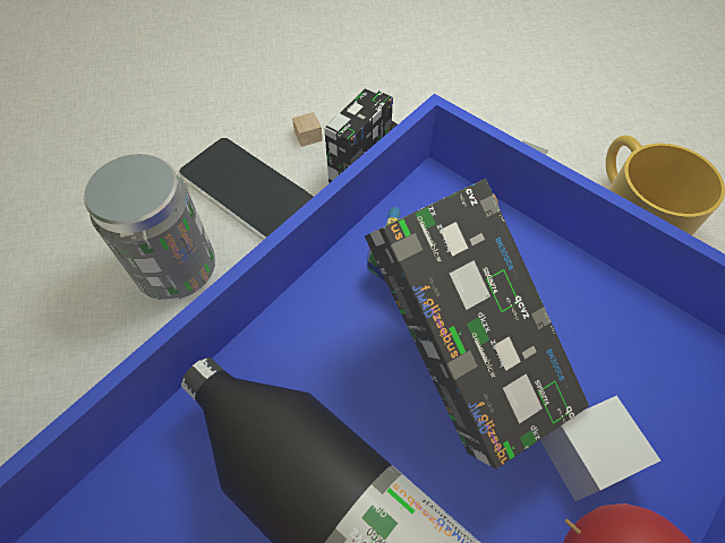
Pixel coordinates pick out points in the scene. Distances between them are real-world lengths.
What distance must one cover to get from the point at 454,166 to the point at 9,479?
0.46 metres

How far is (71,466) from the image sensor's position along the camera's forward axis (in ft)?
1.28

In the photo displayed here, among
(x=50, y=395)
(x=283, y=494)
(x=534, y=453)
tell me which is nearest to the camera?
(x=283, y=494)

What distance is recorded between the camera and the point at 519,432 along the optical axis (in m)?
0.36

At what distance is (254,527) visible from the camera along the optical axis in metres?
0.39

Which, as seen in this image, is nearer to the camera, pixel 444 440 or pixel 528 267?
pixel 444 440

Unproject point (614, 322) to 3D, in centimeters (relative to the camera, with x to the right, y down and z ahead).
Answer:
(22.5, 4.6, 47.8)

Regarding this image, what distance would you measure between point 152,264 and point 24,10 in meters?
0.54

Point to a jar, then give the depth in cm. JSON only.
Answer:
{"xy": [151, 225], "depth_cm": 40.3}

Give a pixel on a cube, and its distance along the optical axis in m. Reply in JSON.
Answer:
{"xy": [598, 448], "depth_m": 0.373}

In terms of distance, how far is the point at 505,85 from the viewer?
0.65 metres

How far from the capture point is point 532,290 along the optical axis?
37.5cm

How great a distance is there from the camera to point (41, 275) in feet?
1.67

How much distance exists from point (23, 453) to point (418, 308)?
0.28 m

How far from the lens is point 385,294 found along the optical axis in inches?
19.42

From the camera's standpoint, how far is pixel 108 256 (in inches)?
20.45

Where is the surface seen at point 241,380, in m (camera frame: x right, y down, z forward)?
(-0.088, 0.080, 0.391)

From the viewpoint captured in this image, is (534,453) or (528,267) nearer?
(534,453)

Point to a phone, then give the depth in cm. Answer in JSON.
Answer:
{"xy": [244, 187], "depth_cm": 55.3}

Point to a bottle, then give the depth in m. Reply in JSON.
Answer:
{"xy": [308, 468], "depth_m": 0.329}

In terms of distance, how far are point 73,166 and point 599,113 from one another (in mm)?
595
